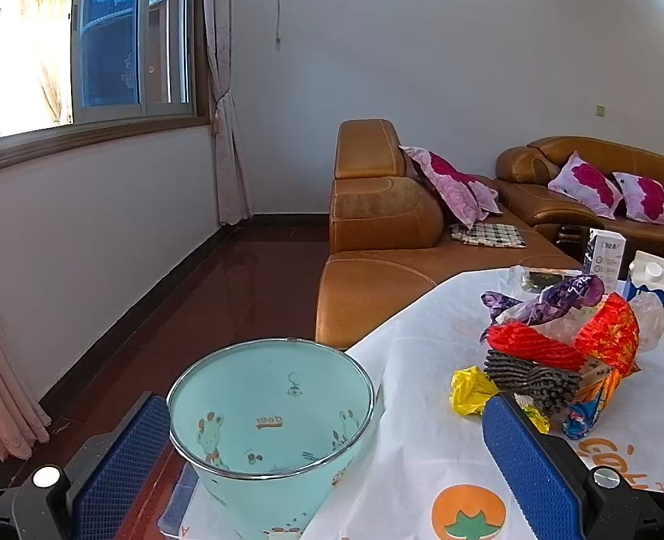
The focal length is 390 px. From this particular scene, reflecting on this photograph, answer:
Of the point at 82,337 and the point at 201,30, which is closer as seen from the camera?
the point at 82,337

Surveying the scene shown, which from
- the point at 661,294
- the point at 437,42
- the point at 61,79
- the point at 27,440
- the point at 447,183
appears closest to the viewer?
the point at 661,294

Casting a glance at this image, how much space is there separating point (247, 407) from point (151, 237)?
5.109 ft

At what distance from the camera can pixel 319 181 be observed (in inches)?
112.55

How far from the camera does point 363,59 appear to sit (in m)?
2.520

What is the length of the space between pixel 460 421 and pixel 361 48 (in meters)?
2.769

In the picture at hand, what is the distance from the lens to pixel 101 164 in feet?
4.464

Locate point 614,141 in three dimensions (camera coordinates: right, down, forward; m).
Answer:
(2.339, -1.089, 2.494)

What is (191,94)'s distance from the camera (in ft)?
7.453

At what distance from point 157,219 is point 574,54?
10.423 feet

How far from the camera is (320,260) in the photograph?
2437mm

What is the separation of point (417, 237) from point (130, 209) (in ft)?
4.133

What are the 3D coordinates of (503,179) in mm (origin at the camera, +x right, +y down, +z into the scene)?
(1239, -661, 2600)

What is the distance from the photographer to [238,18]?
2.428 m

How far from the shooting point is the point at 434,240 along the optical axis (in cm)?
149.2

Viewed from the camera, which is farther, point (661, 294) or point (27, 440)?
point (27, 440)

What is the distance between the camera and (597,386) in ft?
0.991

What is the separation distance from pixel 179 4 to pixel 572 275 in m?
2.627

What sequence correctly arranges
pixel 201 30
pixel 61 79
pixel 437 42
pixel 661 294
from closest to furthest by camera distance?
pixel 661 294 → pixel 61 79 → pixel 201 30 → pixel 437 42

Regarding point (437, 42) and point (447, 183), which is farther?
point (437, 42)

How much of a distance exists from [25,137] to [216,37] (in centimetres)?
169.4

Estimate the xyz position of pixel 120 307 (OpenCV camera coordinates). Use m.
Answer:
(-0.924, 0.156, 1.533)

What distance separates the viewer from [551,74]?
2.396 meters
